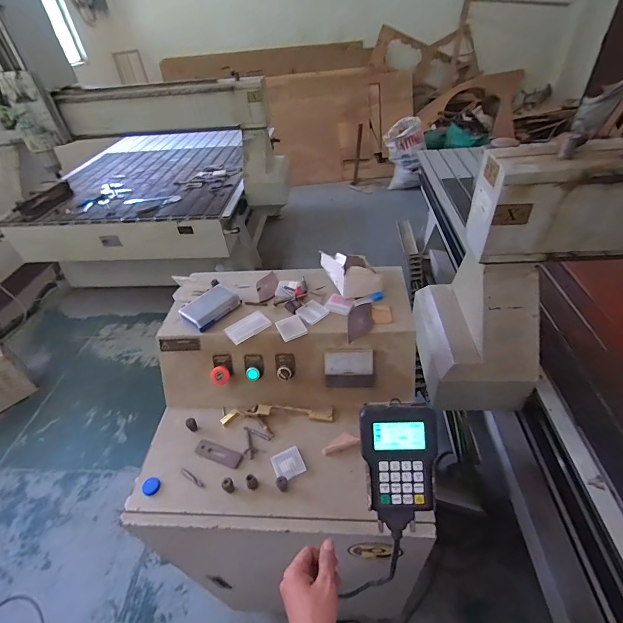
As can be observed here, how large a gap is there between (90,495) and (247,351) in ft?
4.705

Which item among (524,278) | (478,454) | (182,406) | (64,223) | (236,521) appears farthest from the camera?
(64,223)

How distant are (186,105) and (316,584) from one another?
2.429m

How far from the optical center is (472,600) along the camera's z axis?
1.140 m

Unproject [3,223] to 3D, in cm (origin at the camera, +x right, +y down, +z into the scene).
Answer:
(-180.4, -51.6, 200.6)

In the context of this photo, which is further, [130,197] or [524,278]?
[130,197]

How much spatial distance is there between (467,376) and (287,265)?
219.0 centimetres

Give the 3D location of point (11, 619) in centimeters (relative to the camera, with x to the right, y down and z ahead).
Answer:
(-109.7, 112.9, 125.6)

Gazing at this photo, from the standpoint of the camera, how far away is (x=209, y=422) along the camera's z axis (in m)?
0.731

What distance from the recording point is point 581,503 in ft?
2.629

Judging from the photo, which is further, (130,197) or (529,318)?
(130,197)

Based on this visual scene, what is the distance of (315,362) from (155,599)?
124.1 centimetres

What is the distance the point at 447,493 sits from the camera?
4.417 feet

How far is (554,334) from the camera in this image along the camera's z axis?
105.6cm

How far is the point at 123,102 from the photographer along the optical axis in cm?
207.9

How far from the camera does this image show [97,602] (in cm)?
128.6

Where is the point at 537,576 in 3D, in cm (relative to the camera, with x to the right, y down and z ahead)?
(71.1, 83.1, 107.6)

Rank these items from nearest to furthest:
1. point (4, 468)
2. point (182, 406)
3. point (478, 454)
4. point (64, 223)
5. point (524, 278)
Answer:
1. point (182, 406)
2. point (524, 278)
3. point (478, 454)
4. point (4, 468)
5. point (64, 223)

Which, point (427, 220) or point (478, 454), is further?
point (427, 220)

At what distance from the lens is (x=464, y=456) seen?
137.2 cm

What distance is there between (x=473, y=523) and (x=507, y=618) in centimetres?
26.2

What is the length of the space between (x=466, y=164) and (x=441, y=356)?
5.576ft

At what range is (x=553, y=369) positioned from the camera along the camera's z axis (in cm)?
96.4
